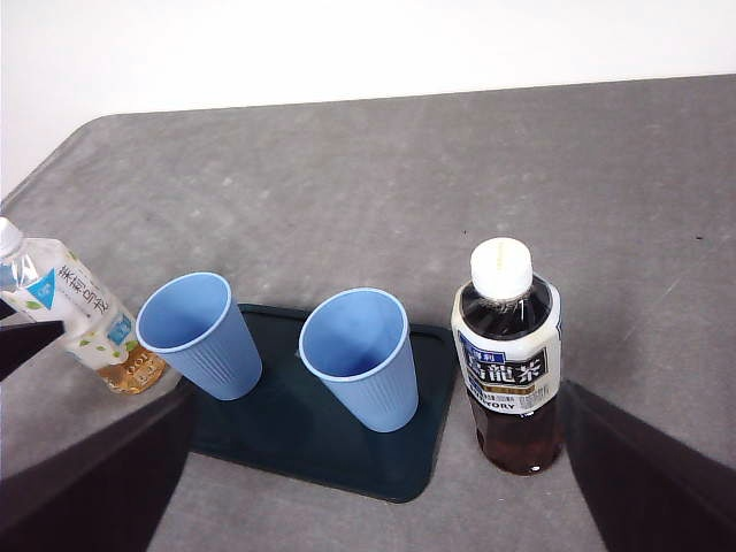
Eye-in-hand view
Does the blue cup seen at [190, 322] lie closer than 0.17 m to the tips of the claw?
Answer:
No
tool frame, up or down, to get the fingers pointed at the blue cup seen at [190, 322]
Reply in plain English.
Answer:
You'd move down.
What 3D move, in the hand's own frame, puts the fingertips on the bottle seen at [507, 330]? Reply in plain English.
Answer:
Move the gripper 0.068 m right, 0.054 m down and 0.139 m forward.
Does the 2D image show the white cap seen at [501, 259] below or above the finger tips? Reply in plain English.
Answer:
In the 2D image, the white cap seen at [501, 259] is above the finger tips.
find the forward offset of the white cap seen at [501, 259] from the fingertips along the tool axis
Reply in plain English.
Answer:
That'd be 0.145 m.
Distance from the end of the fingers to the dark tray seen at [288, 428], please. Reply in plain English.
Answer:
That's about 0.356 m.
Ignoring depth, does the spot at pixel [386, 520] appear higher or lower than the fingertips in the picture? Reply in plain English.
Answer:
In the picture, the spot at pixel [386, 520] appears lower than the fingertips.
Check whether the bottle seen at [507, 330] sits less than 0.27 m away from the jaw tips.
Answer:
Yes
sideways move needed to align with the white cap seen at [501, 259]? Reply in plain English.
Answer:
Roughly 0.063 m right.
